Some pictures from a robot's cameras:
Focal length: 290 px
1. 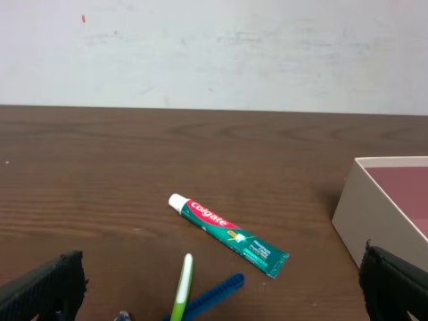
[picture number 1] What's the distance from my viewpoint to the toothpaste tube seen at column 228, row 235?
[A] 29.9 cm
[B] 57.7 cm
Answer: A
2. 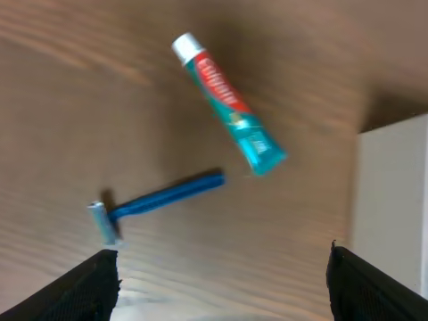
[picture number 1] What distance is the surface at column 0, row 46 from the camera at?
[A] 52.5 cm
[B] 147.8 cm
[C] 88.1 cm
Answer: A
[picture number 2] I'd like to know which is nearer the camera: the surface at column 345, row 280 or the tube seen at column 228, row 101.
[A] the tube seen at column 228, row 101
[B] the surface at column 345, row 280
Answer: B
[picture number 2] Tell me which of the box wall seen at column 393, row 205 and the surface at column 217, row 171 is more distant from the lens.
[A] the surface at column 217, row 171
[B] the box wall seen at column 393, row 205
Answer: A
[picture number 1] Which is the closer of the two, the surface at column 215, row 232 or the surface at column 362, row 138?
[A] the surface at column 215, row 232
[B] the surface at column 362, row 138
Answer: A
